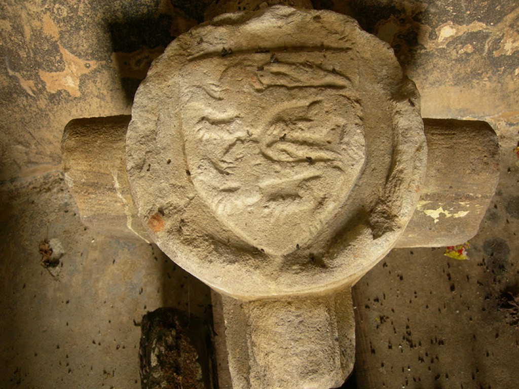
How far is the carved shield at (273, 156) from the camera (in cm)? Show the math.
Edges: (275, 61), (276, 255)
Physical size ≈ 30.7 cm
Size in the image = sqrt((276 - 275)^2 + (255 - 61)^2) = 194 px
Focal length ≈ 570 px
Distance = focal length * physical size / size in the image = 570 * 30.7 / 194 = 90.2 cm
